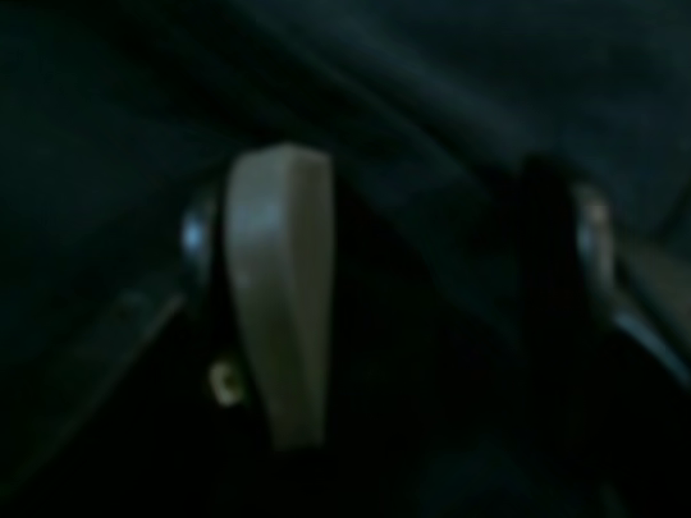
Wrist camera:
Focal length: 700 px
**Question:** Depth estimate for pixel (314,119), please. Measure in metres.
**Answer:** Roughly 0.111 metres.

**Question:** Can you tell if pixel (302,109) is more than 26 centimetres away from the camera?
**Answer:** No.

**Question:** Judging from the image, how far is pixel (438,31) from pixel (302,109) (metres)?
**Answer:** 0.026 metres or so.

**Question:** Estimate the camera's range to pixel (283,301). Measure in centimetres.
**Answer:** Roughly 8.6 centimetres.

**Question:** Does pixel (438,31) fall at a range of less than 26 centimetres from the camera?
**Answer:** Yes.

